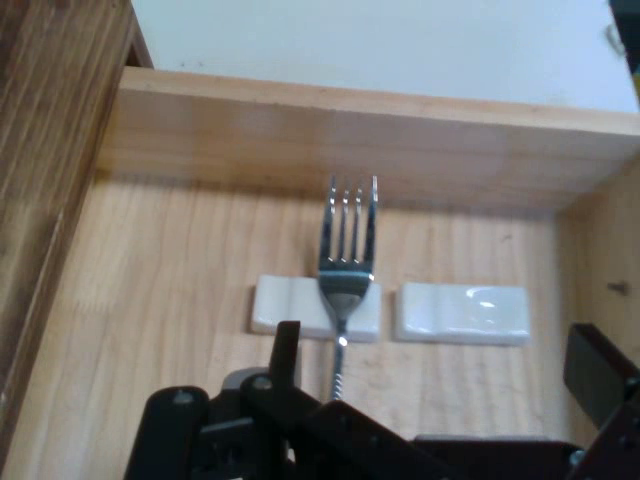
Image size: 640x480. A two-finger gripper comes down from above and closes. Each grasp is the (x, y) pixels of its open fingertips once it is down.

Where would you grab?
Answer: [[454, 275], [461, 359]]

